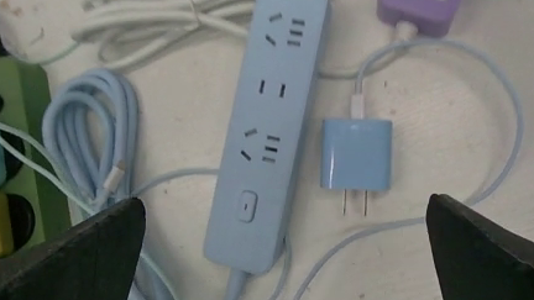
Which arrow key, left or right, moves a cursor on this image from the long blue power strip toward the blue plug?

Right

Would the blue plug survive a crop that discards the right half of the image?

No

